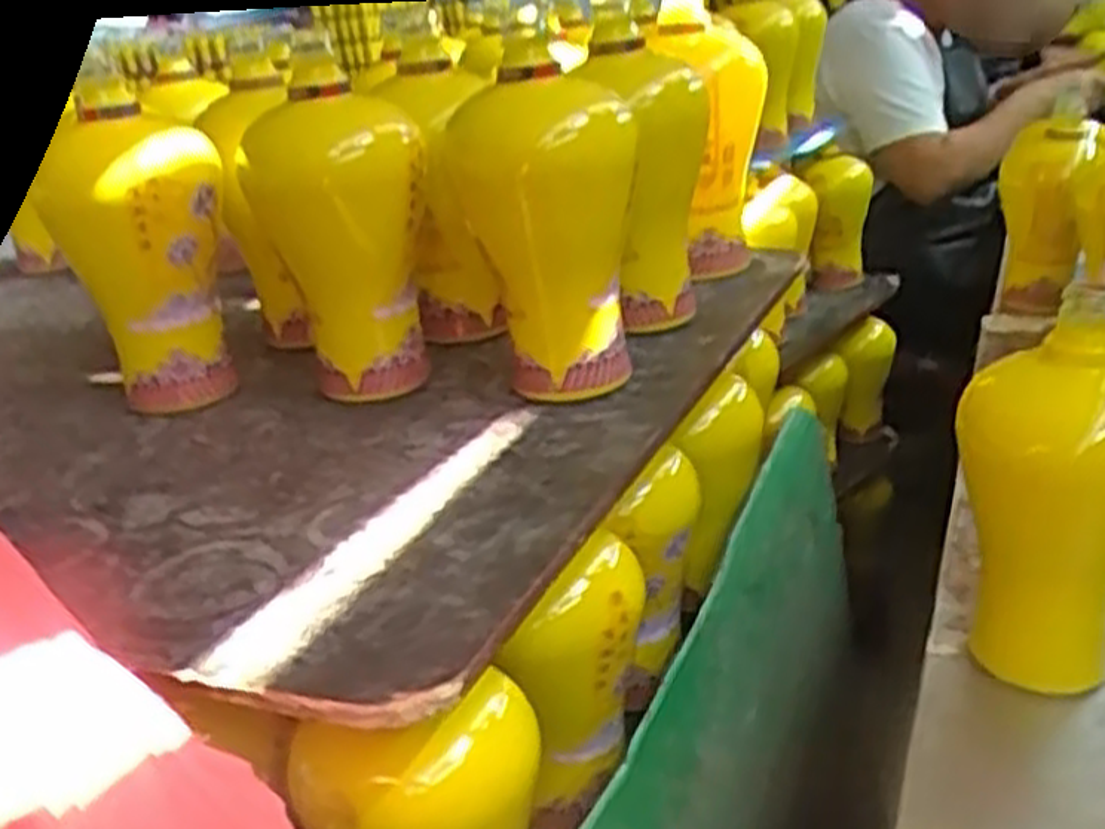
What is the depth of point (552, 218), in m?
0.541
